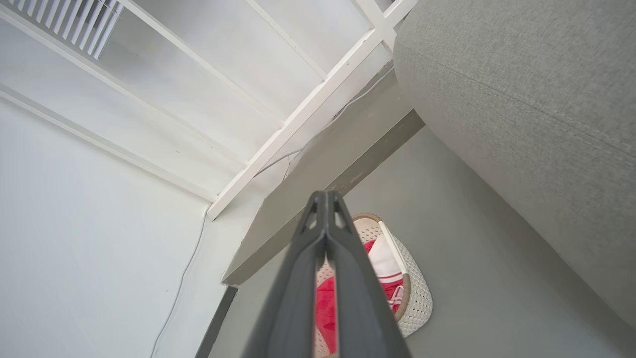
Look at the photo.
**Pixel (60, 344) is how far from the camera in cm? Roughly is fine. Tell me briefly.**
Maybe 66cm.

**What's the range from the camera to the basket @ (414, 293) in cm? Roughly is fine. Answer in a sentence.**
That's 37cm.

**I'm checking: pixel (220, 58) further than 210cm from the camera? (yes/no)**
no

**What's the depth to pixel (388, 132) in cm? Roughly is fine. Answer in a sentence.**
It's about 69cm away.

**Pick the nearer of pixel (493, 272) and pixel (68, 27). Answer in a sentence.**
I'd say pixel (493, 272).

